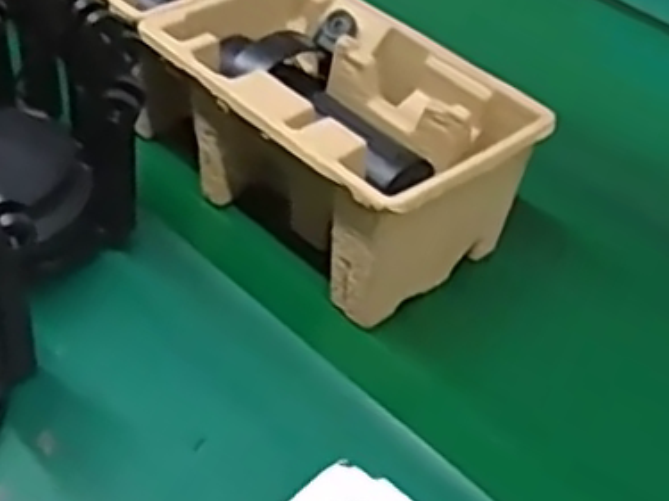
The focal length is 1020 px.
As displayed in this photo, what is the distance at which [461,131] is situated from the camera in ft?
1.947

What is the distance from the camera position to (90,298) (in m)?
0.580

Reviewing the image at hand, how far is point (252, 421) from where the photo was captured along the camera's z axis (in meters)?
0.536

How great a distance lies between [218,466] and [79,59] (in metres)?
0.235

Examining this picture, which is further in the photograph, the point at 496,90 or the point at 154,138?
the point at 154,138

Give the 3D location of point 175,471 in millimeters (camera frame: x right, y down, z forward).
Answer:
(-80, 111, 515)

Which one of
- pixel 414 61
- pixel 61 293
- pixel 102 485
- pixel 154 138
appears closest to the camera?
pixel 102 485

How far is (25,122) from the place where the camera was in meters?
0.609

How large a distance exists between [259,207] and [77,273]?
13.3 cm

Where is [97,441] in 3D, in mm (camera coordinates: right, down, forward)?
(-122, 97, 521)

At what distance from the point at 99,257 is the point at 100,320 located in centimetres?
5.0

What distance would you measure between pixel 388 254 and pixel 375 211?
38 millimetres

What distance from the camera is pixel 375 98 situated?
2.087 ft

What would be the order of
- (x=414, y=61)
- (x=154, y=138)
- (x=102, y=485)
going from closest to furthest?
(x=102, y=485), (x=414, y=61), (x=154, y=138)

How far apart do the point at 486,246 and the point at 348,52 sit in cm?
14.9

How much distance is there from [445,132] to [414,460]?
7.51 inches

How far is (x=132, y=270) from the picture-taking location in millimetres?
600

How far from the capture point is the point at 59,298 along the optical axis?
57.8cm

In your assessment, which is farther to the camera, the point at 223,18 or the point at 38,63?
the point at 223,18

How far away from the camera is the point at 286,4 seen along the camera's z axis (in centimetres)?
68.8

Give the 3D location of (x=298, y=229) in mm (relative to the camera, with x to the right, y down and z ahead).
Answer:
(-23, -14, 658)

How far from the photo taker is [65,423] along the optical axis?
1.718 feet

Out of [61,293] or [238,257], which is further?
[238,257]
